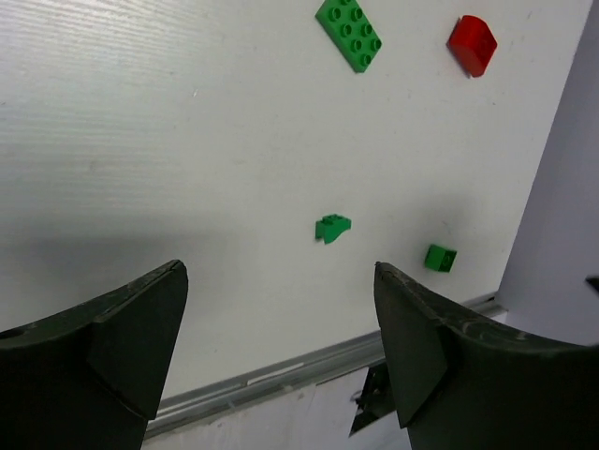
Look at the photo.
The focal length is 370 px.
What's the lateral misalignment of the small green brick located at (x=342, y=18) relative to the jaws? Give it in centimetres. Number only. Count right as positive.
+4.3
What is the depth gap between the gripper fingertips and the small green brick located at (x=342, y=18), along the approach direction only? Give it in centimetres. Number only.
22.7
